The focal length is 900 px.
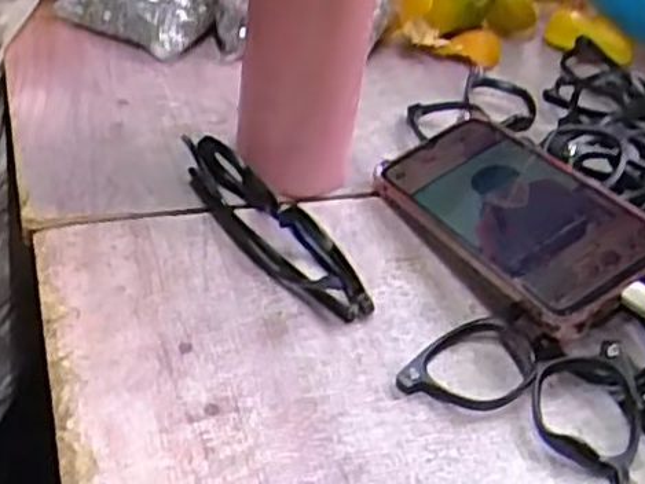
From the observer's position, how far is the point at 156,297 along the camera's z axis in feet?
1.41

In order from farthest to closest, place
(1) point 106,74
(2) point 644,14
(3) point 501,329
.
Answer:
(2) point 644,14 > (1) point 106,74 > (3) point 501,329

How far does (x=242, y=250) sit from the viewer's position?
18.27 inches

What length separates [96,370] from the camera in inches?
15.38

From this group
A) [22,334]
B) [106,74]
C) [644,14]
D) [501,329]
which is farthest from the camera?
[22,334]

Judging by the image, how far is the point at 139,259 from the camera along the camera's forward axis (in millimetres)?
448

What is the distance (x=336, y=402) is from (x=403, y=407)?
0.03 metres

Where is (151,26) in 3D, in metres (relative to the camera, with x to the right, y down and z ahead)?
(-0.113, -0.142, 0.599)

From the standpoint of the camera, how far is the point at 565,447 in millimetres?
384

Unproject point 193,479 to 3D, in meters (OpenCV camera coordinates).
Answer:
(-0.051, 0.093, 0.355)

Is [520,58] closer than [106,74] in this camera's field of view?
No

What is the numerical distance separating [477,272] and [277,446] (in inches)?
5.55

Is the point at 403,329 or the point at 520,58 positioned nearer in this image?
the point at 403,329

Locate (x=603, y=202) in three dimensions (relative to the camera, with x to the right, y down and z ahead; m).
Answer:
(0.139, -0.019, 0.444)

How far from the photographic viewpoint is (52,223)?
0.46m

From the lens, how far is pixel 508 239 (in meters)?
0.45

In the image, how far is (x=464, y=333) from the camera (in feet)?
1.41

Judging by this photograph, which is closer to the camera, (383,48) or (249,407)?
(249,407)

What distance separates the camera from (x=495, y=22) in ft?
2.31

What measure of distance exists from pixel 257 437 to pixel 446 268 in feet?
0.48

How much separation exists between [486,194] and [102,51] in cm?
29.7

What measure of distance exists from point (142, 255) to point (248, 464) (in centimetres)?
13.4

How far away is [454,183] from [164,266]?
16.2cm
